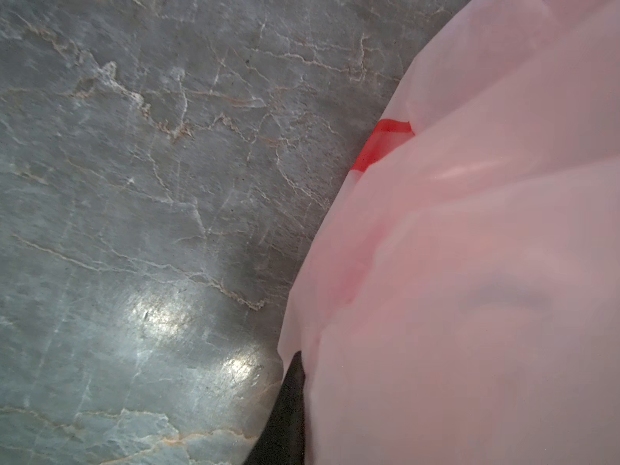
- Find the distance between the spot at pixel [100, 409] and the camera. I need it in inches. A rough figure will do. Format: JSON
- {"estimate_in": 5}
- Find the distance between the spot at pixel [171, 322] and the camera. I need it in inches. A rough figure will do. Format: JSON
- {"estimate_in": 5}
- Find the distance between the spot at pixel [322, 106] and the camera. I need it in inches. A rough figure will do. Format: JSON
- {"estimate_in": 5}
- Find the distance between the spot at pixel [293, 14] and the camera. I need it in inches. A rough figure will do. Format: JSON
- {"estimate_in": 5}
- Find the distance between the spot at pixel [300, 110] and the camera. I need it in inches. A rough figure will do. Format: JSON
- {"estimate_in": 5}
- Find the distance between the spot at pixel [406, 35] and the camera. I need it in inches. A rough figure will do. Format: JSON
- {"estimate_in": 5}
